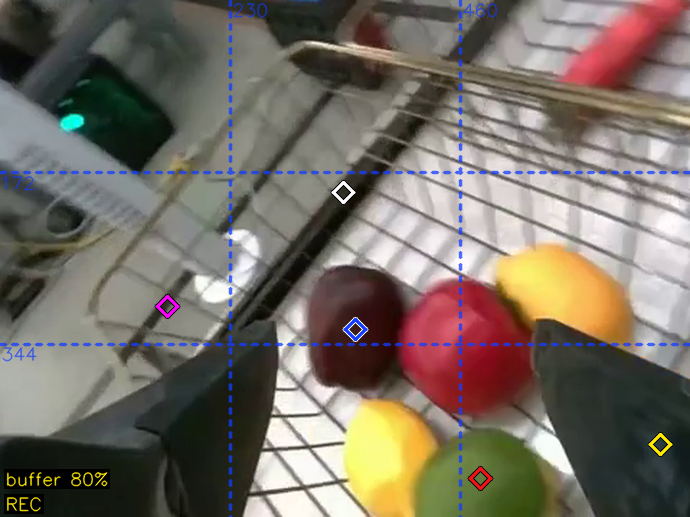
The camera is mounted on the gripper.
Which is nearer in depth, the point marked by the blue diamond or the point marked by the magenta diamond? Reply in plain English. The point marked by the blue diamond, by the look of it.
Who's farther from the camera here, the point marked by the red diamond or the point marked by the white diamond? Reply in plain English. Looks like the point marked by the white diamond.
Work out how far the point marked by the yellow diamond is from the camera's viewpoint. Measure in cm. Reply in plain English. That's 6.4 cm.
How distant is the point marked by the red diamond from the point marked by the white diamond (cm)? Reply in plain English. Around 24.9 cm, point to point.
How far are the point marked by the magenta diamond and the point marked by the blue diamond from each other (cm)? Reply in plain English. Around 174.0 cm.
